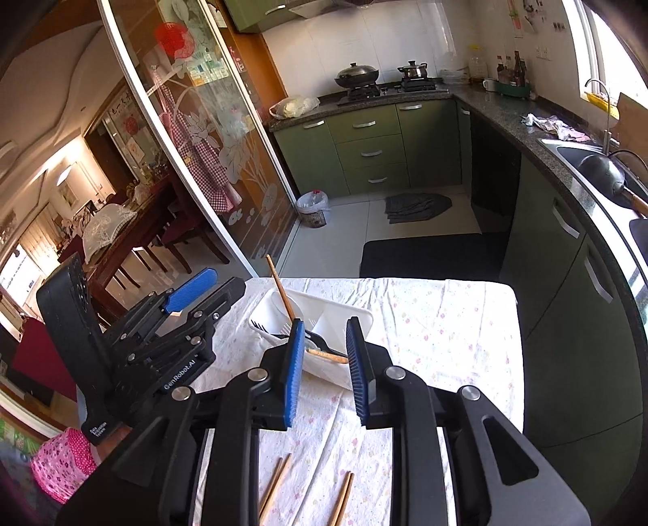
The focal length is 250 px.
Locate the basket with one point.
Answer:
[359,314]

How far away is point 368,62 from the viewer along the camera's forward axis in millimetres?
1460

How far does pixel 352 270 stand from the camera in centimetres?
150.6

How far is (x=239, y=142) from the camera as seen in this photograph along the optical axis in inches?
51.40

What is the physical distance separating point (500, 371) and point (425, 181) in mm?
1694

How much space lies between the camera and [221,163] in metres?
1.171

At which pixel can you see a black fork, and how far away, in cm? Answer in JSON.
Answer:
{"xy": [259, 325], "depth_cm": 28.0}

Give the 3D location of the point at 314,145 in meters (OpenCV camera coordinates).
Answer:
(-0.049, -0.863, 1.619)

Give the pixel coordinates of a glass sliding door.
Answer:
[194, 134]

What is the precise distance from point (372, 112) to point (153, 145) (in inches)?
109.22

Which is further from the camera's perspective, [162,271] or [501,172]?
[162,271]

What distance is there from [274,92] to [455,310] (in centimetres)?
206.9

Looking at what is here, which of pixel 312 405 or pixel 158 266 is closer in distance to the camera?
pixel 312 405

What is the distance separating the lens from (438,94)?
1.142 metres

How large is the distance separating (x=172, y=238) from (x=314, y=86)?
1.740m

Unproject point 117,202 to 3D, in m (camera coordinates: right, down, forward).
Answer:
(-2.124, -0.673, 1.890)

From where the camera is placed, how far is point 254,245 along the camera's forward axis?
143.0 cm

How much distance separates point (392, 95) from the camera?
4.185 feet

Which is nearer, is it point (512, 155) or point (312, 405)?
point (312, 405)

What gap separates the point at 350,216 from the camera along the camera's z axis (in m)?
1.874
